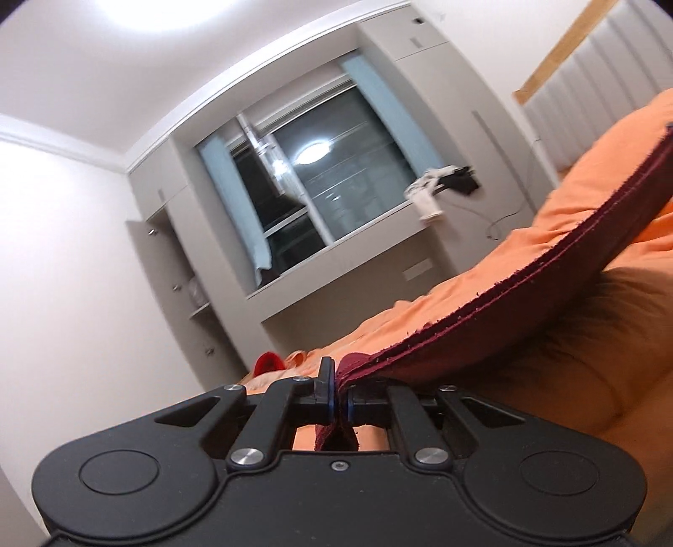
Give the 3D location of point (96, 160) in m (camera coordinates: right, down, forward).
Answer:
(-1.890, -0.996, 1.722)

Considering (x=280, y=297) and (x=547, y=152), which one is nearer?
(x=547, y=152)

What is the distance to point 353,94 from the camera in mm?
2611

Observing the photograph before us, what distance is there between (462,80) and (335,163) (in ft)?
4.474

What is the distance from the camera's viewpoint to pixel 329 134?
8.836 ft

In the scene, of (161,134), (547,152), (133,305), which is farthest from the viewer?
(161,134)

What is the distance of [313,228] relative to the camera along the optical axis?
269.2 centimetres

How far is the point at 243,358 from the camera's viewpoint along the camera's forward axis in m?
2.106

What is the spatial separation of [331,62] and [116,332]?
268.1 cm

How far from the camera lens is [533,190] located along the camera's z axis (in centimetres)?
177.7

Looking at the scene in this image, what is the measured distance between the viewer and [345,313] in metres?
2.493

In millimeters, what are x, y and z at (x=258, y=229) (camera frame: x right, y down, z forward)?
(-651, -473, 2376)

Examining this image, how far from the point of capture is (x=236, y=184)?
240.7 cm

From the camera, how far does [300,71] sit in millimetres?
2167

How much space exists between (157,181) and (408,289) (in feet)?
7.130

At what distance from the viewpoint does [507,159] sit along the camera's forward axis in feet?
5.848

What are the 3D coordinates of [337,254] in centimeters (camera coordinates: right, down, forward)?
(-3.3, -22.4, 198.7)

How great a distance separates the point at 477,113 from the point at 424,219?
2.923 feet

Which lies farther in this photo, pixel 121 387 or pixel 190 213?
pixel 190 213

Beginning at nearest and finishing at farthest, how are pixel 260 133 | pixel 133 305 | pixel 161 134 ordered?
pixel 133 305
pixel 161 134
pixel 260 133

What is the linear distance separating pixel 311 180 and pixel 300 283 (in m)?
1.184

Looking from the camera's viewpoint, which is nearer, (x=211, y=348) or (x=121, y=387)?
(x=121, y=387)

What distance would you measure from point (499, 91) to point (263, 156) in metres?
1.762
